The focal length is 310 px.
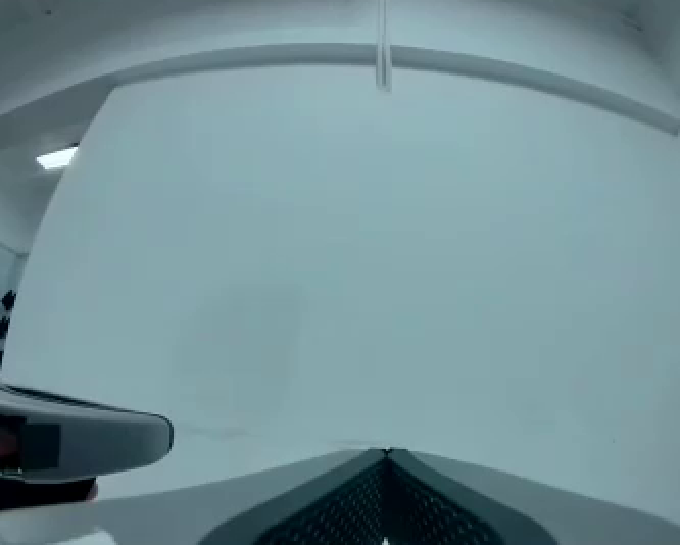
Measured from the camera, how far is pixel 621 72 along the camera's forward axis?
836 millimetres

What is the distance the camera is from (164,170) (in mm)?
806

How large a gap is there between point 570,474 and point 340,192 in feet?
2.598

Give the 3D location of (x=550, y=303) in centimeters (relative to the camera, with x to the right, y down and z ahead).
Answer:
(45.4, 6.0, 57.1)

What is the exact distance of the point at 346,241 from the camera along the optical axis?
0.665 meters

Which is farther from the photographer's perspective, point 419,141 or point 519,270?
point 419,141

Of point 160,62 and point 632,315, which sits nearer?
point 632,315

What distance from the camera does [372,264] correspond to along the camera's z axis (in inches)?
25.20

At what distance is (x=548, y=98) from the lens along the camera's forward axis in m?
0.838

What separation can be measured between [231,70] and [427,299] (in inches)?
39.33

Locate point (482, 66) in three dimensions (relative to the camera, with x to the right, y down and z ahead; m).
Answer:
(0.440, -0.693, 0.856)

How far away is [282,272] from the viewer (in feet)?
2.133

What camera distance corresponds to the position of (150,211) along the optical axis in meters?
0.755

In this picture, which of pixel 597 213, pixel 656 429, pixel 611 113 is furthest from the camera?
pixel 611 113

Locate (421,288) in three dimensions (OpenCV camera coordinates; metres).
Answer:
(0.165, 0.032, 0.610)

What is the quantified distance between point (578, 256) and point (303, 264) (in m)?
0.647

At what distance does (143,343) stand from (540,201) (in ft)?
3.229

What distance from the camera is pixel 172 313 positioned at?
2.095 ft

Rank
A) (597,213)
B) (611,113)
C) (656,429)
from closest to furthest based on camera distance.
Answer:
(656,429) → (597,213) → (611,113)

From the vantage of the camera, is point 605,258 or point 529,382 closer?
point 529,382

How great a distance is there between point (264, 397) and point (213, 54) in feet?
3.605

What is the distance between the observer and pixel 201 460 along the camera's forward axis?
516 millimetres

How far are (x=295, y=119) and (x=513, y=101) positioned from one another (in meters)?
0.676
